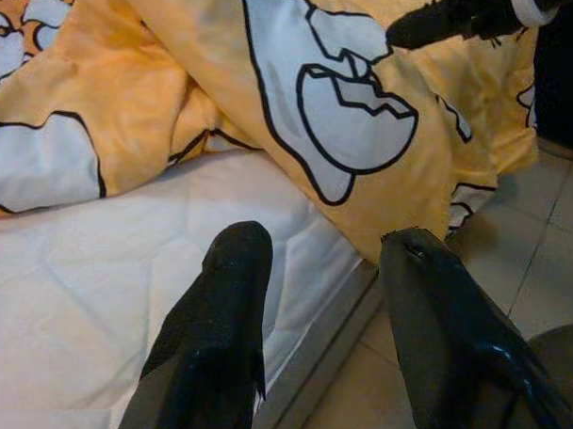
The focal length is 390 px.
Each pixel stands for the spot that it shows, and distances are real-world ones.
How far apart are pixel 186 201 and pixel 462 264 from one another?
296mm

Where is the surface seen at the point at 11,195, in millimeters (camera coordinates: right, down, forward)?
(-234, -17, 330)

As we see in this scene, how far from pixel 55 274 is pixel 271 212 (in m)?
0.184

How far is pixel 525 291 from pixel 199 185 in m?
0.857

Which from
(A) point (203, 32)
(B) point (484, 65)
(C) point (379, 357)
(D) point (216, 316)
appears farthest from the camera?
(C) point (379, 357)

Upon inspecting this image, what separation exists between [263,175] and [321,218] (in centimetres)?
7.1

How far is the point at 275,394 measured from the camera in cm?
42.0

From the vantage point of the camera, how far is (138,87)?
1.138 feet

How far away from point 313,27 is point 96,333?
327 millimetres

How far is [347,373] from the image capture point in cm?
83.6

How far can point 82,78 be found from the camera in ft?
1.350

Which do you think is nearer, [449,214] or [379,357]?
[449,214]

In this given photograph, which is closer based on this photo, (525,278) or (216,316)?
(216,316)

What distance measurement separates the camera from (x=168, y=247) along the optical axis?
0.324 meters

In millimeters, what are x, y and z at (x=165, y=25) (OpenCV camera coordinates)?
(-94, -147, 300)

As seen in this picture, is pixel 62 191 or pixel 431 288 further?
pixel 62 191

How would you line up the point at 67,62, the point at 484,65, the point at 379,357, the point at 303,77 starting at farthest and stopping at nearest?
the point at 379,357, the point at 484,65, the point at 67,62, the point at 303,77

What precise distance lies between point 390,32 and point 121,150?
25.6 cm

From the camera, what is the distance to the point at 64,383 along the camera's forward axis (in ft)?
0.898

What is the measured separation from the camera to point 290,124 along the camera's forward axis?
1.067 ft

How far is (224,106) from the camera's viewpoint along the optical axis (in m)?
0.318

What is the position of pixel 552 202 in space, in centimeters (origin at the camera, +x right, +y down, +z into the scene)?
(72.2, -3.2, 102.3)

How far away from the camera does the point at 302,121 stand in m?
0.330
